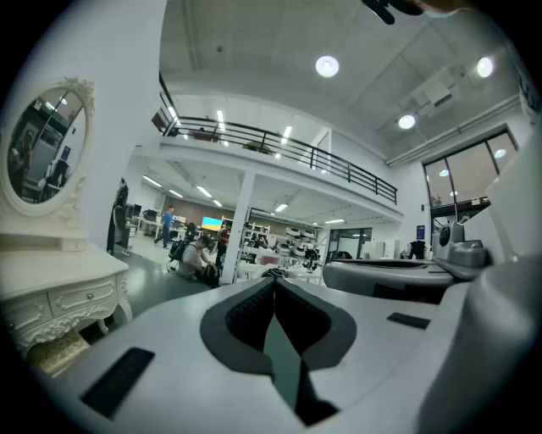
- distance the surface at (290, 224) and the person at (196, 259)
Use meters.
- About 4.14 metres.
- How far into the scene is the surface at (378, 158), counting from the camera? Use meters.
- About 4.04 metres.
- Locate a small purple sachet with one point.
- I don't see any small purple sachet in this image.
